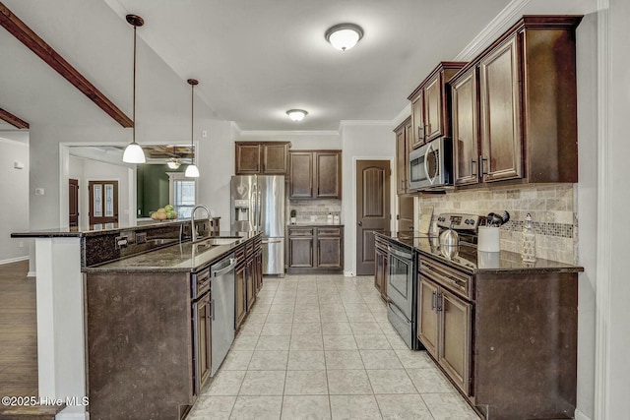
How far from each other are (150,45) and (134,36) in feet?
0.46

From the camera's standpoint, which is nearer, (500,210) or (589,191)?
(589,191)

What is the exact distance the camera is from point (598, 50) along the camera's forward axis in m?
1.63

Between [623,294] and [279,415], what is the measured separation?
1947mm

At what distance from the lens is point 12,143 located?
6.92m

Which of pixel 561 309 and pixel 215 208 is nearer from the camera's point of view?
pixel 561 309

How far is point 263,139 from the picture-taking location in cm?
611

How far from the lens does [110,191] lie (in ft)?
30.5

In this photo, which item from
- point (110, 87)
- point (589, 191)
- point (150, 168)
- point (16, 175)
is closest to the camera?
point (589, 191)

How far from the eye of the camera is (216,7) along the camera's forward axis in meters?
2.37

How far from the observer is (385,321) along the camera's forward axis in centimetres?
335

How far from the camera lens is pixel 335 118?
5.31 m

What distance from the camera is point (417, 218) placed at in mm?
4473

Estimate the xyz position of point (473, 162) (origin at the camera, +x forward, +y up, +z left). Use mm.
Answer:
(2225, 335, -1128)

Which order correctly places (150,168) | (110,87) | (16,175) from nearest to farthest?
(110,87)
(16,175)
(150,168)

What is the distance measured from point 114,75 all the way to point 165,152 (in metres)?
3.45

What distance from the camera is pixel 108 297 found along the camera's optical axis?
1788mm

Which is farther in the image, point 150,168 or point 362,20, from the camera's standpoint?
point 150,168

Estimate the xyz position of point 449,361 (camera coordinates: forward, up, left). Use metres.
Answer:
(2.01, -0.97, -0.86)

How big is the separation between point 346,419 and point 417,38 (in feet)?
9.84

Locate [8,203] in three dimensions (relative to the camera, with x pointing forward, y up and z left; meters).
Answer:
(6.87, 0.15, 6.72)

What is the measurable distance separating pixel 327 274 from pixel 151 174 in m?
6.92

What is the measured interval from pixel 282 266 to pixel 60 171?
426 centimetres
